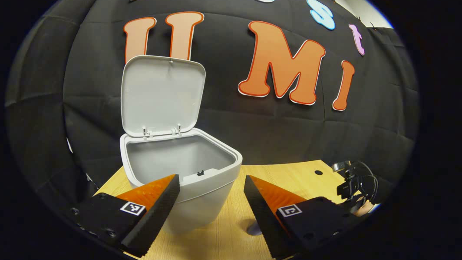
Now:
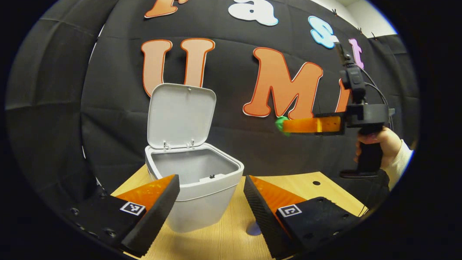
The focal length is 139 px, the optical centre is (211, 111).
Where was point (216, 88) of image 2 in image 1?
[206, 63]
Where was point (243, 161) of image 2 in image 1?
[240, 149]
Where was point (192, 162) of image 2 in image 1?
[180, 152]
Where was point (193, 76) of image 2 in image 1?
[179, 52]
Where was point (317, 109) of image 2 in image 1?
[320, 91]
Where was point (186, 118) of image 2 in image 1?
[169, 98]
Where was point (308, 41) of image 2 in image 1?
[309, 20]
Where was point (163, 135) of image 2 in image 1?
[141, 119]
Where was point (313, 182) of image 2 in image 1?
[315, 171]
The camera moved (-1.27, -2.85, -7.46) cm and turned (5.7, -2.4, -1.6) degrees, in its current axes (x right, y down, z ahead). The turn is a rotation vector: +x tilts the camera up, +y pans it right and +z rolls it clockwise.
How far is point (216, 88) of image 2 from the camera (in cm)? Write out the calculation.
Match in image 1: (206, 63)
Lens distortion: too large to triangulate
Depth ≈ 53.0 cm
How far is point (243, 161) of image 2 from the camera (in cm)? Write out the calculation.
Match in image 1: (240, 149)
Lens distortion: too large to triangulate
Depth ≈ 64.5 cm
